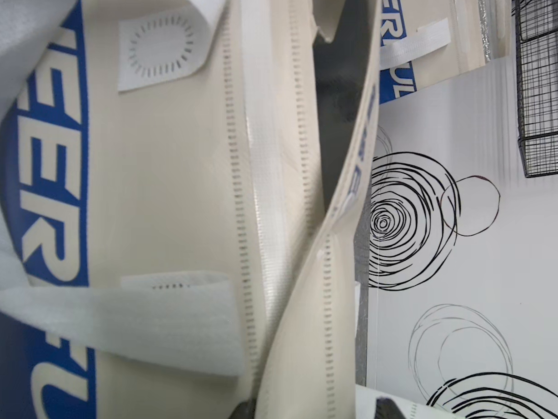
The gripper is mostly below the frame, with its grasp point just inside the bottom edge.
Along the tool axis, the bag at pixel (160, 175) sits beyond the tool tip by 3.3cm.
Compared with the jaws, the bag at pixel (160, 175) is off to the left.
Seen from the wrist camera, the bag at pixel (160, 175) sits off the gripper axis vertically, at 6.1cm up.
